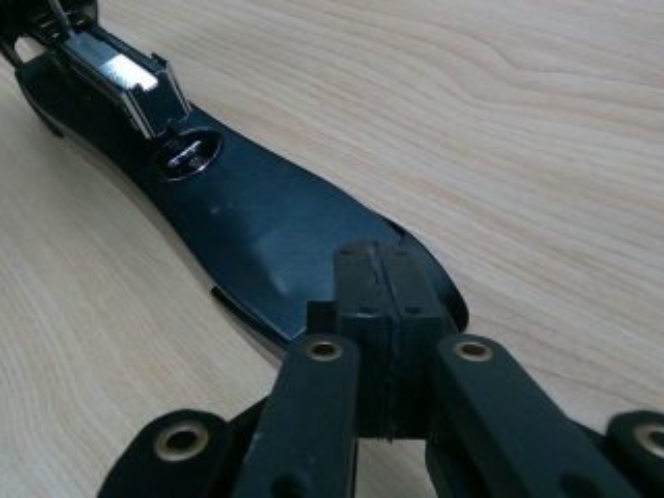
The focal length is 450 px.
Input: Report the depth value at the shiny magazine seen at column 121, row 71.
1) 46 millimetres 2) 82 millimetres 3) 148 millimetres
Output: 3) 148 millimetres
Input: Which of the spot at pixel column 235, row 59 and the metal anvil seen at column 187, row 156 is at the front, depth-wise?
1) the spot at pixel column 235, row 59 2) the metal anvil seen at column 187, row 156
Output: 2) the metal anvil seen at column 187, row 156
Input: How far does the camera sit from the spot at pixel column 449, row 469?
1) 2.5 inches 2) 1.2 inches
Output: 1) 2.5 inches
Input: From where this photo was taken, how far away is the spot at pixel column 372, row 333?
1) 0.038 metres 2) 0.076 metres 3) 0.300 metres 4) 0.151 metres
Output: 2) 0.076 metres
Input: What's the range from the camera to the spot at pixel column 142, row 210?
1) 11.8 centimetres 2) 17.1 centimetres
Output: 2) 17.1 centimetres
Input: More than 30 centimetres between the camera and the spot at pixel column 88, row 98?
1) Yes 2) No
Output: 2) No
